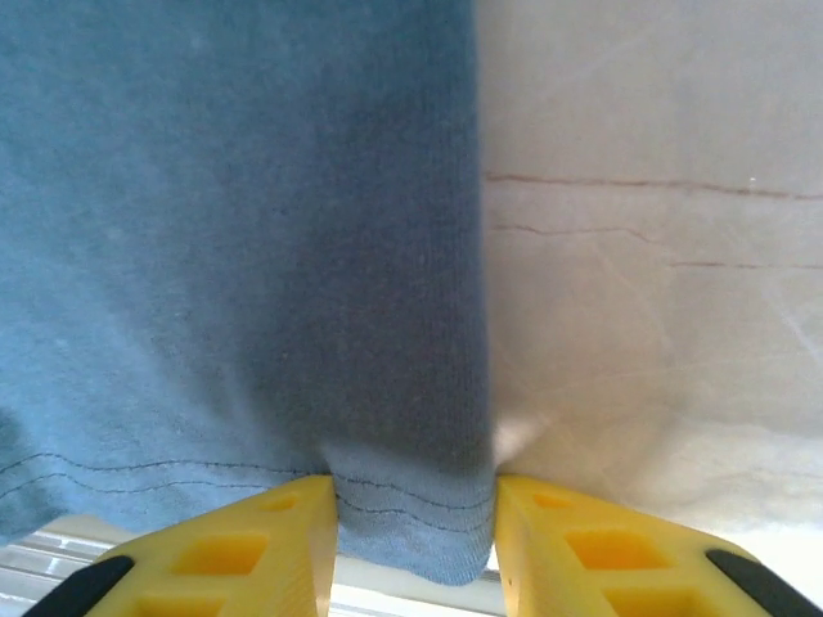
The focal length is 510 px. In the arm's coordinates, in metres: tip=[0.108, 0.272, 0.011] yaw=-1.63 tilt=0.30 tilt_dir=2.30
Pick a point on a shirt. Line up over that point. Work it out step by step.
Shirt: at (232, 259)
Spot straight below the gripper: (413, 500)
Gap right in the image ≈ -0.027 m
Gap up in the image ≈ 0.047 m
Image right, in the arm's axes = (cos(yaw), sin(yaw)) = (cos(-1.63), sin(-1.63)) = (-0.059, -0.998)
Image up, in the arm's axes = (-sin(yaw), cos(yaw)) = (0.998, -0.059)
Move = gap right × image right + gap up × image up = -0.027 × (-0.059, -0.998) + 0.047 × (0.998, -0.059) = (0.048, 0.024) m
Target = tip + move = (0.108, 0.272) + (0.048, 0.024) = (0.156, 0.296) m
Length of the move = √(0.048² + 0.024²) = 0.054 m
Lined up to begin with (within 0.02 m)? 0.054 ≥ 0.02, so no
